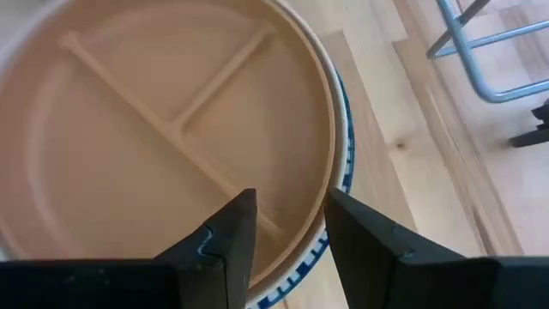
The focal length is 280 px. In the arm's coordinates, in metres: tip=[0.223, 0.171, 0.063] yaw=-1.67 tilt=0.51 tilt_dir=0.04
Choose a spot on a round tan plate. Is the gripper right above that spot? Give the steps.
Round tan plate: pixel (166, 106)
Spot straight below the gripper: (298, 198)
Offset right in the image ≈ -0.078 m
Offset up in the image ≈ 0.054 m
Image right, in the arm's axes = (cos(yaw), sin(yaw)) = (cos(-1.67), sin(-1.67)) = (-0.099, -0.995)
Image up, in the arm's axes = (-sin(yaw), cos(yaw)) = (0.995, -0.099)
Move = offset right × image right + offset up × image up = -0.078 × (-0.099, -0.995) + 0.054 × (0.995, -0.099) = (0.061, 0.072) m
New position = tip + move = (0.223, 0.171) + (0.061, 0.072) = (0.284, 0.243) m
Length of the move = √(0.061² + 0.072²) = 0.094 m
Lined up (within 0.02 m)? 0.094 ≥ 0.02, so no
